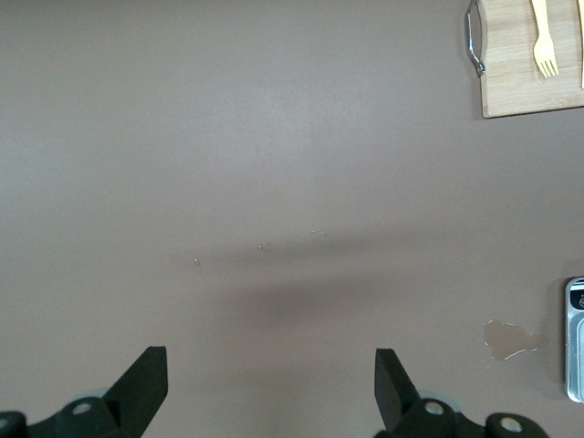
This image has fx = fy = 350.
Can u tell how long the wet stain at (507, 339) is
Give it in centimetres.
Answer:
Around 8.6 cm, longest side.
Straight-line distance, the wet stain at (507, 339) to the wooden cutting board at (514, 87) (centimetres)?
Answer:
Roughly 38.7 cm.
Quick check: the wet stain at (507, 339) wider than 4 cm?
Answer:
Yep.
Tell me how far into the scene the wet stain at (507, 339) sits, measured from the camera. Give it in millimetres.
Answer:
That's 561 mm.
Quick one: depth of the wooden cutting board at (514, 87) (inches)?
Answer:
That's 19.7 in.
